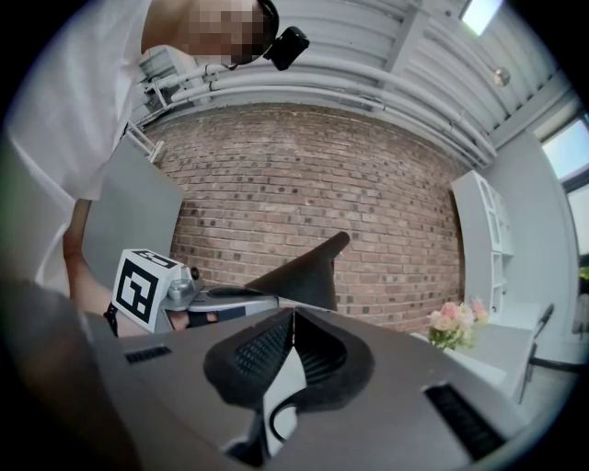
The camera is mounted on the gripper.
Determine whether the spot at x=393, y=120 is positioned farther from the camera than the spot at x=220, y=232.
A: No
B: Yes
B
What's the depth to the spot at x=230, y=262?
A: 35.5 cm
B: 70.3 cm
B
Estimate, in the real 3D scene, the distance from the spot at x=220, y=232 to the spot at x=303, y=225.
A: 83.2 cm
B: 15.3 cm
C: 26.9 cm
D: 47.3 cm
D
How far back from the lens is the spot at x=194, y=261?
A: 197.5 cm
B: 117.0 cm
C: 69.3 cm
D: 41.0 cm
C
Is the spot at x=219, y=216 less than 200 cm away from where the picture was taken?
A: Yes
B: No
A
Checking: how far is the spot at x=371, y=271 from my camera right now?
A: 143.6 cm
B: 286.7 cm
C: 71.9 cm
C
